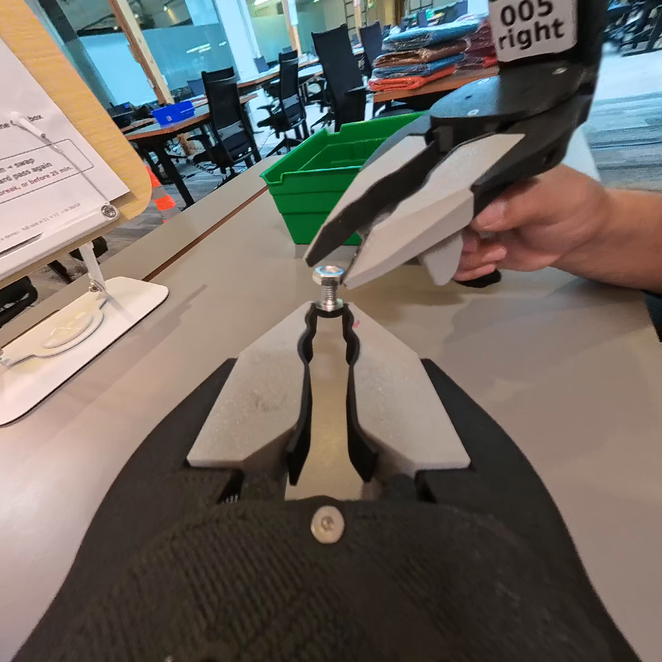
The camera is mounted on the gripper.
Q: Which is closer to the camera if you compare pixel [469, 470] and pixel [458, 347]?
A: Pixel [469, 470]
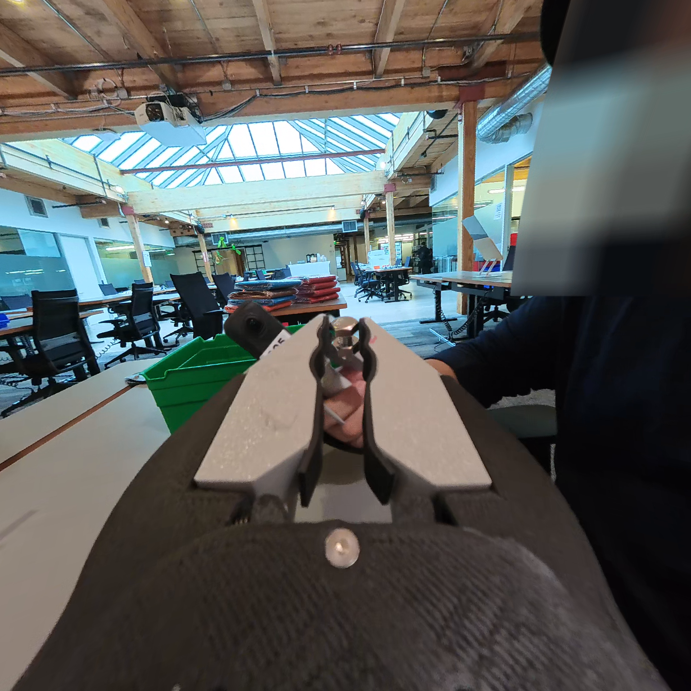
Q: Which is closer to the camera if you compare pixel [643, 397] and pixel [279, 361]?
A: Pixel [279, 361]
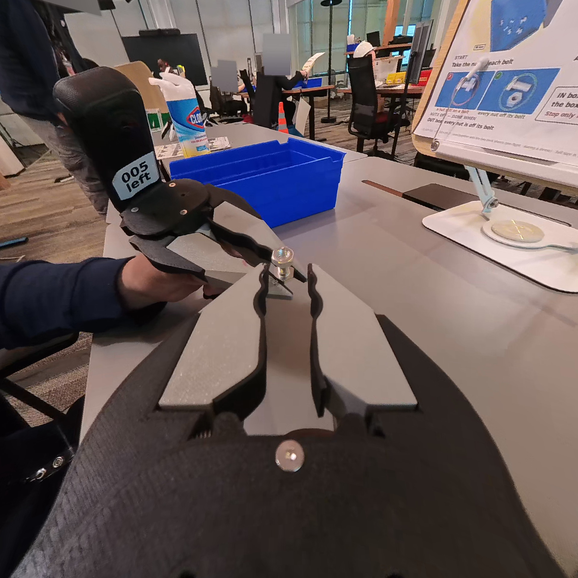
Q: Which is closer to the camera if you compare pixel [320, 191] and pixel [536, 31]?
A: Pixel [536, 31]
